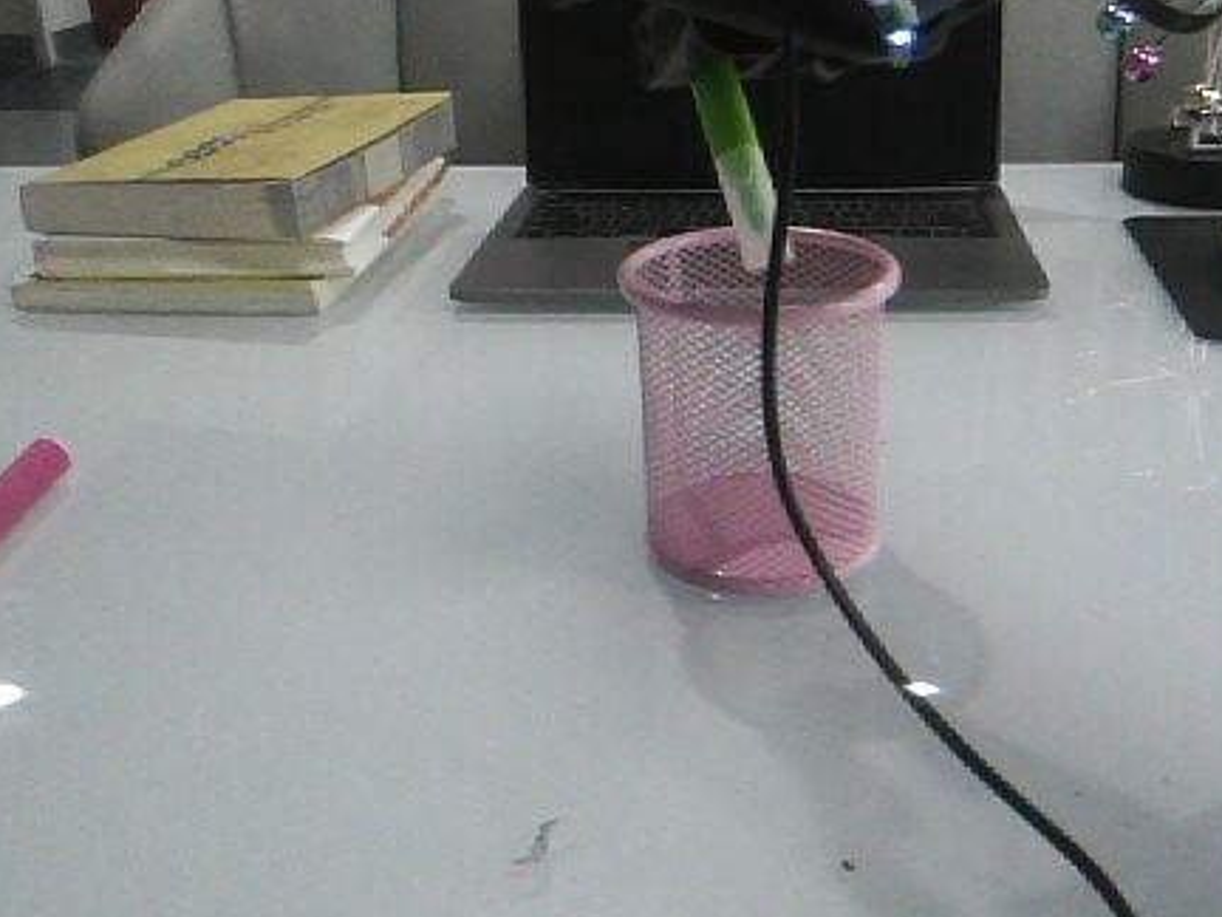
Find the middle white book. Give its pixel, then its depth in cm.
(346, 247), 70.1 cm
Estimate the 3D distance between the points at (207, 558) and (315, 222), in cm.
26.5
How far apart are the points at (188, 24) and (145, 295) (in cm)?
57.4
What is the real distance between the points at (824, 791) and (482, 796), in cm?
8.9
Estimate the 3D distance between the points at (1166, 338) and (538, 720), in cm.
38.3
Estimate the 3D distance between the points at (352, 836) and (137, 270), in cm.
45.5
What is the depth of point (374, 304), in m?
0.713
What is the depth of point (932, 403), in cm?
59.2
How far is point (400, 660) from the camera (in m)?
0.418
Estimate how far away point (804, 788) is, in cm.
36.3
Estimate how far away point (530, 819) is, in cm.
35.4
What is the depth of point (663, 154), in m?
0.883
